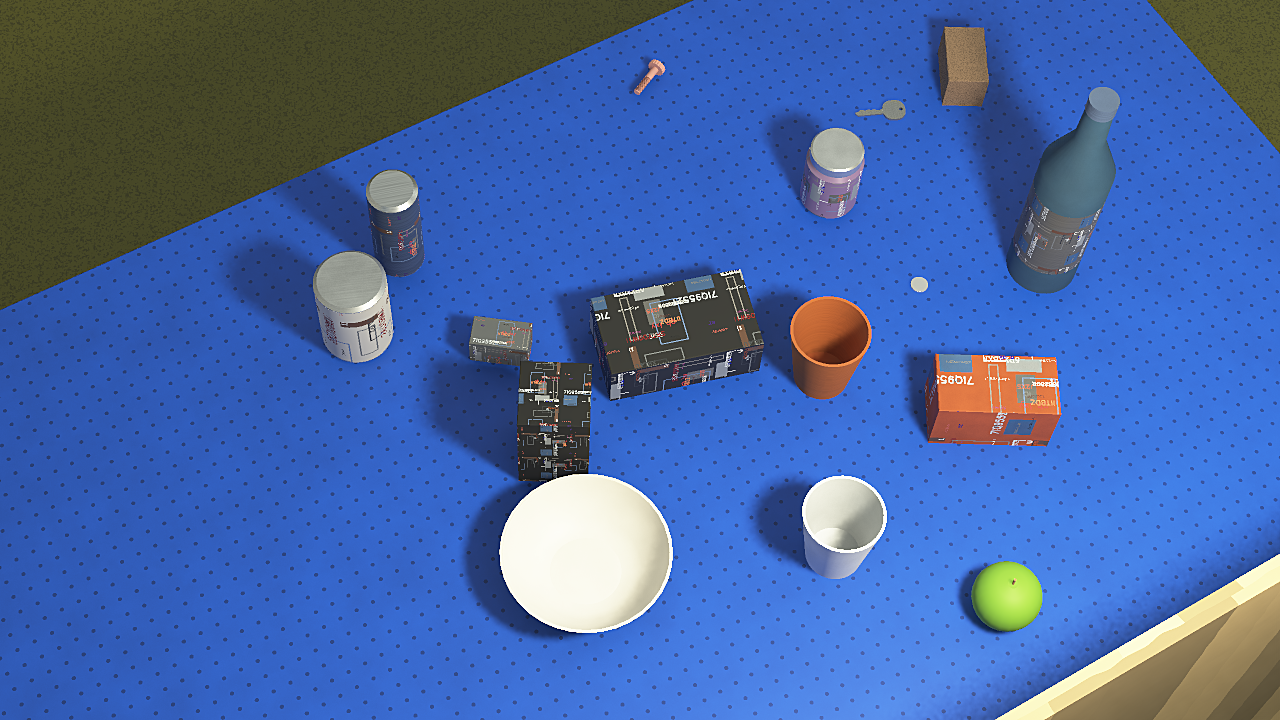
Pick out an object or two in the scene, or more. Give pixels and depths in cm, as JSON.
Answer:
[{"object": "jar", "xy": [832, 173], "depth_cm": 222.5}]

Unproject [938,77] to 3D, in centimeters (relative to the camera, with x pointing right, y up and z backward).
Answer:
(34.0, 32.2, -240.1)

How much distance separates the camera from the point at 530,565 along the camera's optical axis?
6.816 feet

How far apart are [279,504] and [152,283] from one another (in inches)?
11.76

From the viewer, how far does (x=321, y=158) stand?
3.11 m

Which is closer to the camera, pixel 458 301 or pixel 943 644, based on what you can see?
pixel 943 644

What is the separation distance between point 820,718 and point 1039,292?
21.46 inches

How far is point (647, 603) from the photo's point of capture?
2.03m

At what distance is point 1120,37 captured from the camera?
243.8cm

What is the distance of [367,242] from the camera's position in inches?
89.22

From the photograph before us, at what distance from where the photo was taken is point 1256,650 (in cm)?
202.3

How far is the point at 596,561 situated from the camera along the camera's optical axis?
6.861ft

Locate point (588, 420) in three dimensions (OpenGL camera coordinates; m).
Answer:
(-0.050, -0.058, -2.030)

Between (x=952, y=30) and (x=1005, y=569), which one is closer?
(x=1005, y=569)

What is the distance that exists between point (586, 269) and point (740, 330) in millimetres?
200

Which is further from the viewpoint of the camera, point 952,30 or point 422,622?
point 952,30

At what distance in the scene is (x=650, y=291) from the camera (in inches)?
85.81

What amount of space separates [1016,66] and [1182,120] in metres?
0.20
